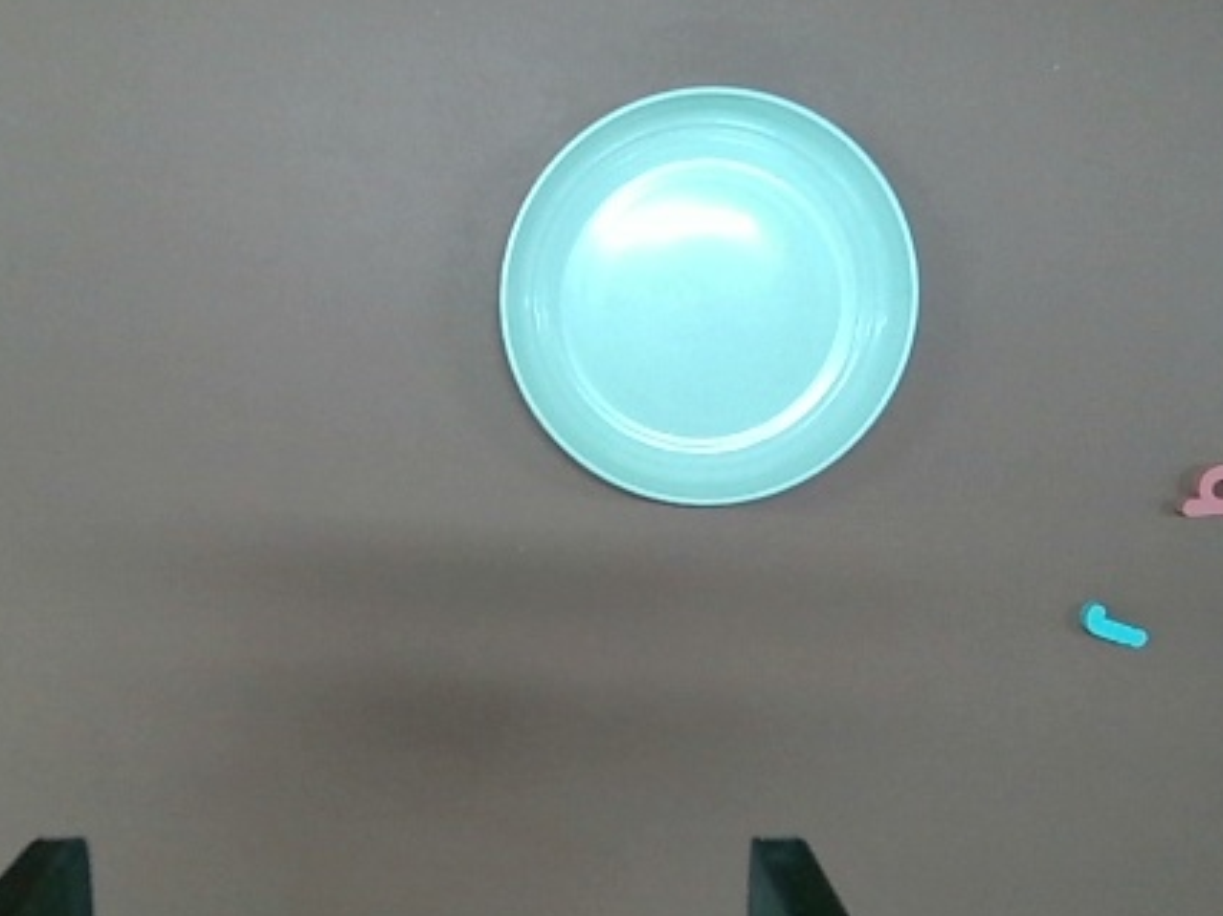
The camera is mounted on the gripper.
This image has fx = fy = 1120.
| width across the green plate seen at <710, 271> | 20 centimetres |
